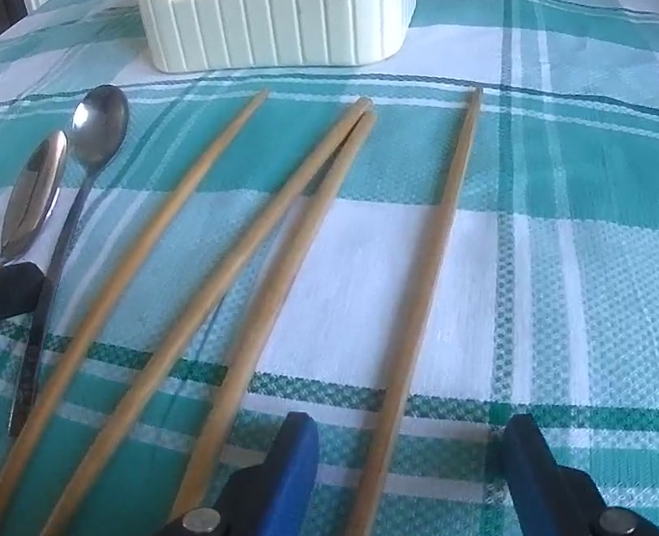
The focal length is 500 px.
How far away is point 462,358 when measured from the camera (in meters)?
0.135

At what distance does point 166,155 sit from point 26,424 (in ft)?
0.440

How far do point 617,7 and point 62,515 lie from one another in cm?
45.9

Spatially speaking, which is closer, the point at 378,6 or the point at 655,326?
the point at 655,326

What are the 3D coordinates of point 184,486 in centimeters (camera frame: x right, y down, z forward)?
(-3.9, 5.5, 11.7)

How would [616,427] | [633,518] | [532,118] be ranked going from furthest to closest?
[532,118], [616,427], [633,518]

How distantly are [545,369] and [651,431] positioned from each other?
0.036 m

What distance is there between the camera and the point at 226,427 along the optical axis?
0.420 ft

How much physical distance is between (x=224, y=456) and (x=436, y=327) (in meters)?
0.071

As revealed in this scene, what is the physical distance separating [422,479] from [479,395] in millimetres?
28

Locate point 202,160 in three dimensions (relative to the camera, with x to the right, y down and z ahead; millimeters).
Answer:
(-56, -46, 209)

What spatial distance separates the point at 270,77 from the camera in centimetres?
25.8

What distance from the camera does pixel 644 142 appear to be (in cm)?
19.2

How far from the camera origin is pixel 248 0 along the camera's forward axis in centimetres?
23.9

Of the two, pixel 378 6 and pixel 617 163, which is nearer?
pixel 617 163

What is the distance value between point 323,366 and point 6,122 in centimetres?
30.7

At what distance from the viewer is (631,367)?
12.3 cm

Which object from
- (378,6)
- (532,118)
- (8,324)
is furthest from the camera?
(378,6)

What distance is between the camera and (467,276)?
154 mm

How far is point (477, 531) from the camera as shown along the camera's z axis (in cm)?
10.2

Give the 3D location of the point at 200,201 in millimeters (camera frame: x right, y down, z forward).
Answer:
(-52, -27, 194)

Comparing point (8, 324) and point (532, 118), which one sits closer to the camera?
point (8, 324)

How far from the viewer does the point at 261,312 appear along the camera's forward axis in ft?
0.500
